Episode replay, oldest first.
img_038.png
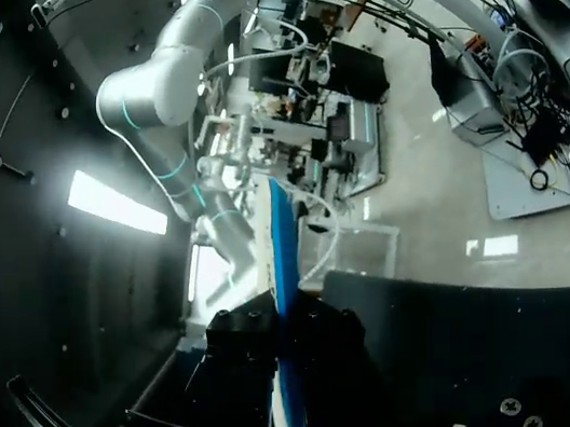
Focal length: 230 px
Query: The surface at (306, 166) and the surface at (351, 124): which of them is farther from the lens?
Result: the surface at (306, 166)
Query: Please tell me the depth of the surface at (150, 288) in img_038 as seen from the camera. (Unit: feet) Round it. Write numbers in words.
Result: thirteen feet
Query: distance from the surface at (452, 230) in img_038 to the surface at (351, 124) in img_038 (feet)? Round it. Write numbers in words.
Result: four feet
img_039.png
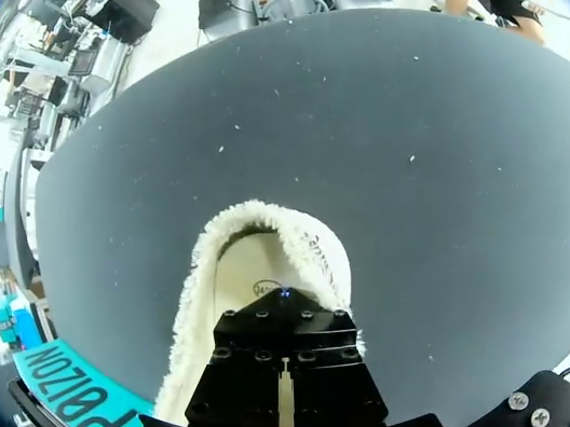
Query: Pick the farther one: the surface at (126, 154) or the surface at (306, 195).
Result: the surface at (126, 154)
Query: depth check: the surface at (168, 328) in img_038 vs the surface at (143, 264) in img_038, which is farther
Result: the surface at (168, 328) in img_038
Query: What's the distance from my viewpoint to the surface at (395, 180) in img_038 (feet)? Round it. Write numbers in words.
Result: five feet
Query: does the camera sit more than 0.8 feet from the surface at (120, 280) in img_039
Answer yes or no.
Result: no
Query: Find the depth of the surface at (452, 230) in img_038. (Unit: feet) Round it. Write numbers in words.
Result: three feet
